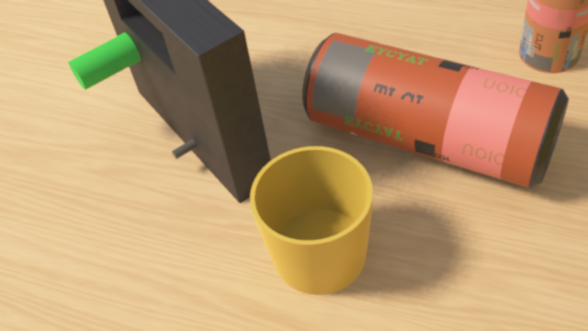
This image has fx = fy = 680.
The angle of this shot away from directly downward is 40 degrees.
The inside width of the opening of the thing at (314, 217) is 5.2 centimetres.
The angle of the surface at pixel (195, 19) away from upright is 90 degrees.
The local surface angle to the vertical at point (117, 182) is 90 degrees.
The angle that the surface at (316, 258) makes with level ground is 86 degrees.
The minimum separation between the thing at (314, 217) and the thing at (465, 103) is 4.2 centimetres.
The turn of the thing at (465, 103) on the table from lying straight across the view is 28 degrees.
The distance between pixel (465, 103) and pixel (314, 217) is 9.6 centimetres.
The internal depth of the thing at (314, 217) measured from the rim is 4.4 centimetres.
